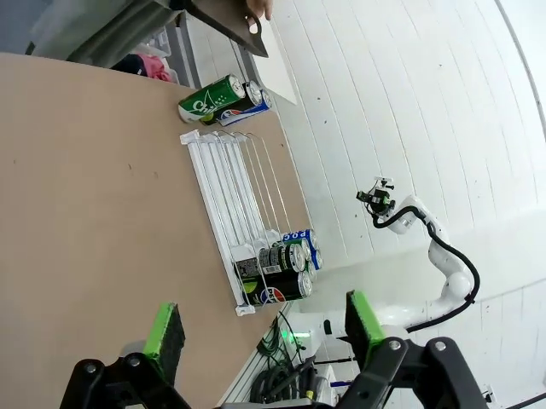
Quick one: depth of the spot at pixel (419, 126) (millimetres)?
The depth is 1477 millimetres.
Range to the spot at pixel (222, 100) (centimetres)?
I'd estimate 53.5 centimetres.
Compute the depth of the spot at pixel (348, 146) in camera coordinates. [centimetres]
It's 163.8 centimetres away.
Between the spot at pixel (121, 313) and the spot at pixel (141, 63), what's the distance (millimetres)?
The distance is about 1442 millimetres.
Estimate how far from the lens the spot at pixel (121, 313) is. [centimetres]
Estimated at 34.9 centimetres.
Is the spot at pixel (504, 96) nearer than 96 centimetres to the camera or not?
no
